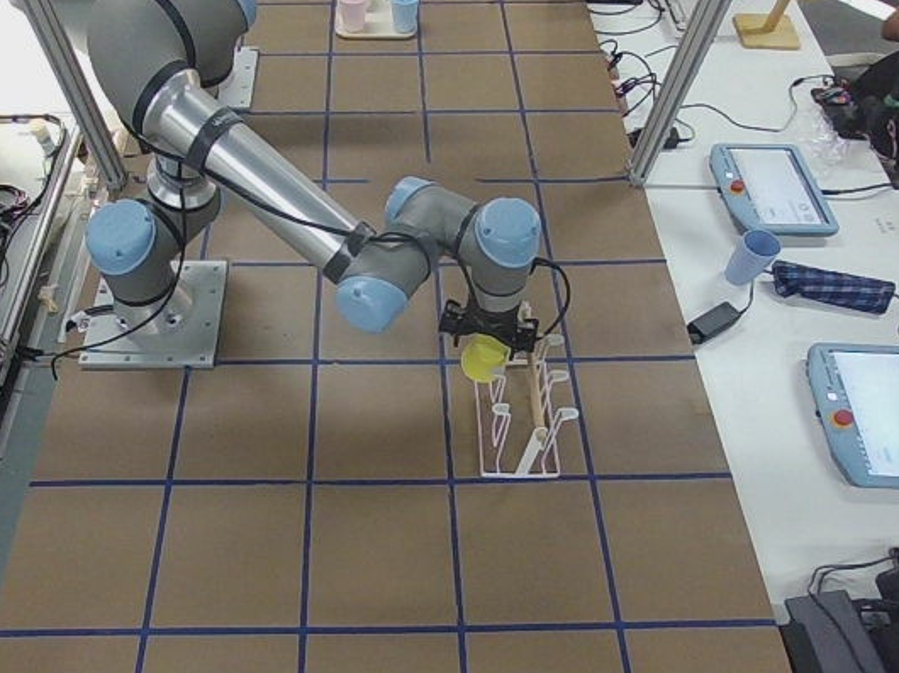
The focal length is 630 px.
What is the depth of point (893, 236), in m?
1.43
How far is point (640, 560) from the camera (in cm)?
99.4
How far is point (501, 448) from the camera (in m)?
1.09
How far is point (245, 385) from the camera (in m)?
1.16
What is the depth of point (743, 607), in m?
0.95
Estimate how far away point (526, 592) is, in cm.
97.0
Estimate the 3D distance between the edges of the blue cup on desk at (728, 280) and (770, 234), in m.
0.12
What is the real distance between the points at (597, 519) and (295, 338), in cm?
63.1
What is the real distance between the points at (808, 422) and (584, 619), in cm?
63.1
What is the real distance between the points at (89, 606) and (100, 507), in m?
0.16
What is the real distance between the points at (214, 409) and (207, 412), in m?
0.01
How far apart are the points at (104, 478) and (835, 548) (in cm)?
125.6
